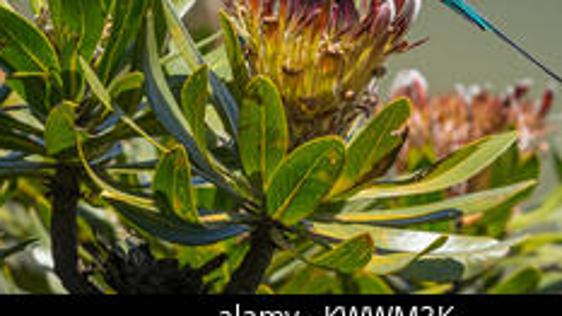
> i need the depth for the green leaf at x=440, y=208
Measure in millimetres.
847 mm.
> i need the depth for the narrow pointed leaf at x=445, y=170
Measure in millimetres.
867 mm.
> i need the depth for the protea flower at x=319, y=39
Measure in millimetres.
899 mm.
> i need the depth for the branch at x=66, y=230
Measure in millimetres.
820 mm.
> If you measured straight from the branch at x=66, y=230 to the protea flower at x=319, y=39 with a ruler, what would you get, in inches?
6 in.
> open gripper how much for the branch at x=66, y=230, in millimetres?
12 mm.
